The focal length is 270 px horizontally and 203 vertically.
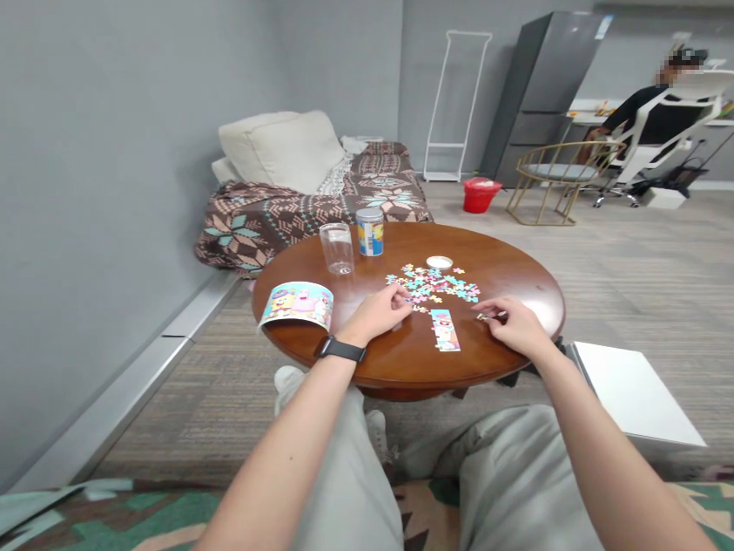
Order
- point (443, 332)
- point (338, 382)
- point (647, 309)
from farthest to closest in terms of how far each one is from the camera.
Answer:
point (647, 309) > point (443, 332) > point (338, 382)

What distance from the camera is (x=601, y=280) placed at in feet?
4.635

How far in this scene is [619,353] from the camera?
801mm

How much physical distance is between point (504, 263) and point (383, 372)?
0.405 meters

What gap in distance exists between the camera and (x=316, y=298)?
1.423 feet

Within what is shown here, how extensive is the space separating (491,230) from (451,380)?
6.568 ft

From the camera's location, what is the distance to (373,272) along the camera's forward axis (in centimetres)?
59.3

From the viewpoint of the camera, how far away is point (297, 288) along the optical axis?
0.448m

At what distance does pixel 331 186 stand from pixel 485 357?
1614 millimetres

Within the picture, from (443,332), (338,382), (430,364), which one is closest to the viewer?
(338,382)

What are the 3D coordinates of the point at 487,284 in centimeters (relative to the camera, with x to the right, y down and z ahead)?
(23.4, 2.3, 50.5)

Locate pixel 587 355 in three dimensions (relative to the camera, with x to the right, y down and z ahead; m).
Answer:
(0.724, 0.347, 0.808)

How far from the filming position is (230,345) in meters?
1.095

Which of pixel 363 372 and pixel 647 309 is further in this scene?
pixel 647 309

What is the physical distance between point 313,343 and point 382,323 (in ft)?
0.352

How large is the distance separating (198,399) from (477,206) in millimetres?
2343

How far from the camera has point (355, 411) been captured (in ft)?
1.265

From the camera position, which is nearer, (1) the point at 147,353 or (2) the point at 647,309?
(1) the point at 147,353

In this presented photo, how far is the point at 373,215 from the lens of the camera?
0.553 m

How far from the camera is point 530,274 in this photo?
53.3cm

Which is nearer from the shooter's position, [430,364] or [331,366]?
[331,366]

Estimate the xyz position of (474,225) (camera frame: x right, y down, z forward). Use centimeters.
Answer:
(83.4, -50.9, 206.9)

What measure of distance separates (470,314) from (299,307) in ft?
0.891
